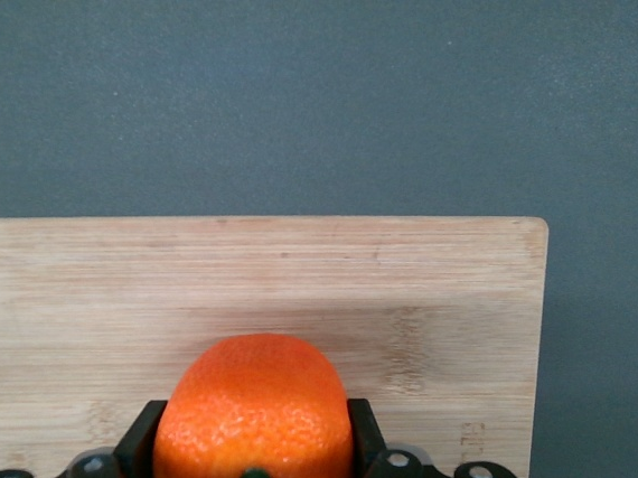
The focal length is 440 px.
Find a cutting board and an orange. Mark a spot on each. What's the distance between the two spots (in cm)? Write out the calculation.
Cutting board: pixel (65, 321), depth ≈ 17.2 cm
Orange: pixel (254, 442), depth ≈ 11.5 cm
Offset across the image ≈ 8.4 cm
Depth offset = 17.2 − 11.5 = 5.7 cm
Total distance = √(offset across the image² + depth offset²) = √(8.4² + 5.7²) = 10.2 cm
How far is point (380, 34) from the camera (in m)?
0.172
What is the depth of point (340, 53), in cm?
17.2
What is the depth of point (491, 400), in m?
0.179
